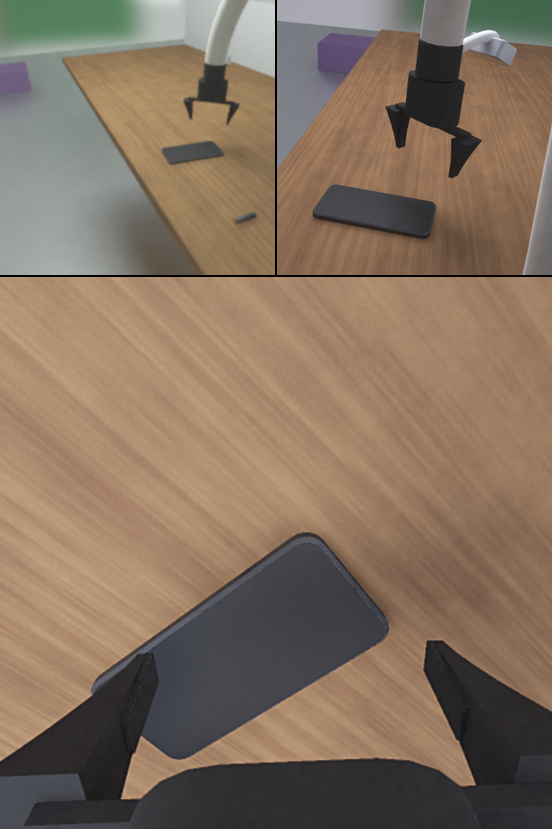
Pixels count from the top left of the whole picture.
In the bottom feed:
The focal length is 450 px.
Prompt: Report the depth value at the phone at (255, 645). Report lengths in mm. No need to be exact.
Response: around 215 millimetres

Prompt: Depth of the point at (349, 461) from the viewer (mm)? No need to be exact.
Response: around 185 millimetres

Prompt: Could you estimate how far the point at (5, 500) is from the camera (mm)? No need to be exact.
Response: around 190 millimetres

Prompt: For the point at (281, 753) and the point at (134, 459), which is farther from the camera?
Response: the point at (281, 753)

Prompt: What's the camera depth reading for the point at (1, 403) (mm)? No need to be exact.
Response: around 172 millimetres

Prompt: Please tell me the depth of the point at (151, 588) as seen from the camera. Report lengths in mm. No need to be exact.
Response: around 210 millimetres

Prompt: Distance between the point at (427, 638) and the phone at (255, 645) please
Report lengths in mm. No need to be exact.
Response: around 86 millimetres

